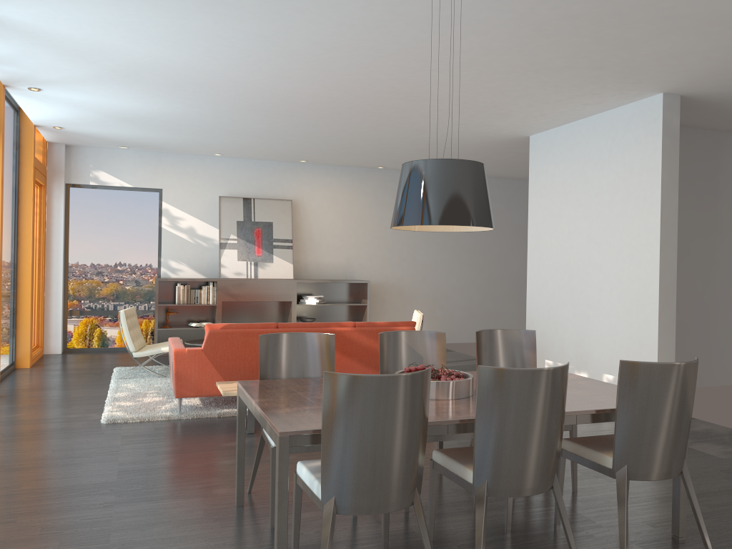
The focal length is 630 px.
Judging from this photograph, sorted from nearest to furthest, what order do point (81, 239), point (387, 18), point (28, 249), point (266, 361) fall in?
point (266, 361), point (387, 18), point (28, 249), point (81, 239)

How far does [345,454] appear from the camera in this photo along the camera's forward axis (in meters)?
2.51

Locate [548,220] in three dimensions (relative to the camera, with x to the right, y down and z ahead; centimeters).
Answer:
(228, -60, 790)

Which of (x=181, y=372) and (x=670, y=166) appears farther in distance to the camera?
(x=670, y=166)

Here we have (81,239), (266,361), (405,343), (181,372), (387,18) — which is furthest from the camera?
(81,239)

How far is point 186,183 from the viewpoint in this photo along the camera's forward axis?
33.5 ft

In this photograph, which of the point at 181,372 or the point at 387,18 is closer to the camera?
the point at 387,18

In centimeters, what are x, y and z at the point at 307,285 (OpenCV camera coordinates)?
(-100, 28, 1075)

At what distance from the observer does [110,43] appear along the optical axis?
201 inches

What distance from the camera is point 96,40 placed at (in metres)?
5.04

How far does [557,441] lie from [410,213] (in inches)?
51.3

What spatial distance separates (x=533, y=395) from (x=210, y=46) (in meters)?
3.91

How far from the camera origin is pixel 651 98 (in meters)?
6.33

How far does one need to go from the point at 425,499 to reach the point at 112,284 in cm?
759

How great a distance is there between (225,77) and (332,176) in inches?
202

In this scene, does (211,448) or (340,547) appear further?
(211,448)

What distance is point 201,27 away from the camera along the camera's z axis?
4721 millimetres

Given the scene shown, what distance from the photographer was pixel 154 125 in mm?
8101

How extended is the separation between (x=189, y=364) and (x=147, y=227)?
5.10m

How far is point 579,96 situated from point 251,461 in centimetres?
470

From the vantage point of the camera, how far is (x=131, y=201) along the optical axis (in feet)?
32.9

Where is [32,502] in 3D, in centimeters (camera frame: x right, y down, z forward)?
(-191, 134, 363)

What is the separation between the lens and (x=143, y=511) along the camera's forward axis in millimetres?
3531
